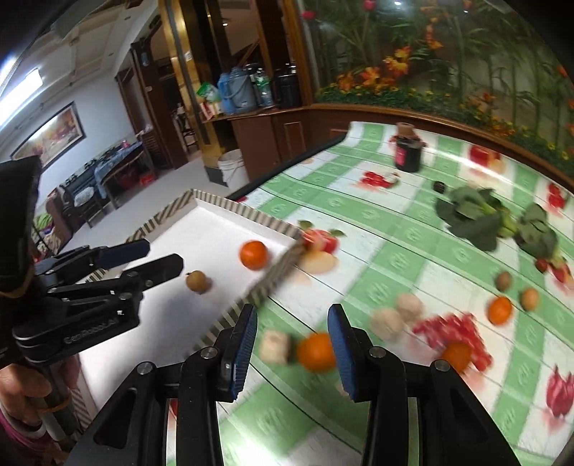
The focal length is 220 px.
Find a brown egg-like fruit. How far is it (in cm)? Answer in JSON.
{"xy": [196, 280], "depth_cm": 22.4}
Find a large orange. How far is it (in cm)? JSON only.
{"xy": [315, 355], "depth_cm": 14.8}
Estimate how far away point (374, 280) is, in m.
0.215
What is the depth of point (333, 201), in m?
0.323
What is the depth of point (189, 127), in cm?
350.4
